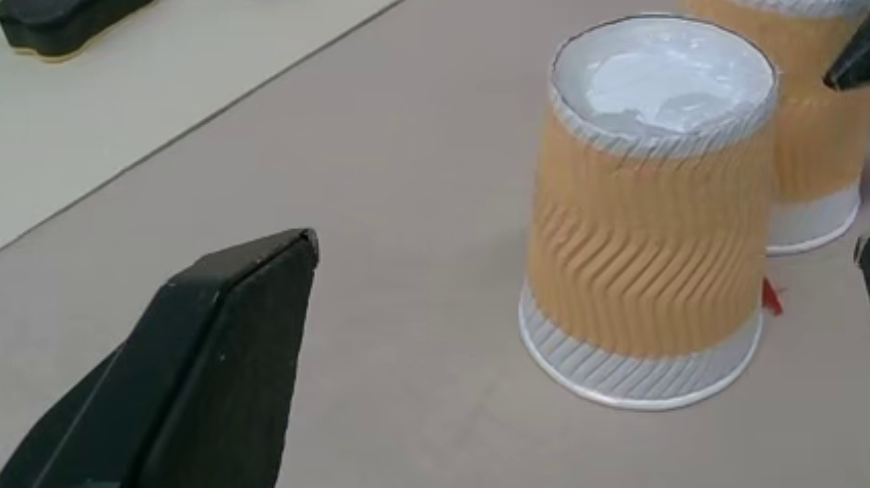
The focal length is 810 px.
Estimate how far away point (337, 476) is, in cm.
21.0
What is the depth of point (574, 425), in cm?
21.8
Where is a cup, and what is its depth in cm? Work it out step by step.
Pixel: (638, 307)
Opposite edges: (634, 406), (663, 15)
Size in the image = √((663 − 634)² + (406 − 15)²) = 392 px
Physical size ≈ 10.5 cm
Distance from the camera = focal length × physical size / size in the image = 810 × 10.5 / 392 = 21.7 cm
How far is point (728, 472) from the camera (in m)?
0.206
